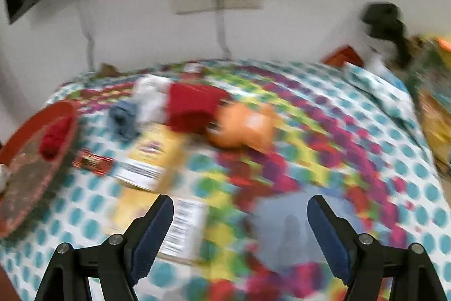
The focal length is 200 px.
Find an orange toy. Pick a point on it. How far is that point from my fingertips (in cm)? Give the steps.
Where the fingertips would meet: at (241, 199), depth ~ 12.9 cm
Orange toy: at (237, 127), depth ~ 21.1 cm
Ahead = object depth - fingertip depth = 21.1 - 12.9 = 8.2 cm
Right of the fingertips ~ -0.3 cm
Down from the fingertips ~ -5.3 cm
Straight-line distance = sqrt(ahead**2 + right**2 + down**2) = sqrt(8.2**2 + (-0.3)**2 + (-5.3)**2) = 9.8 cm
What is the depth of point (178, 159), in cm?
21.2
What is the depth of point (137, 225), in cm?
7.7
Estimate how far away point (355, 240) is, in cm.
6.6
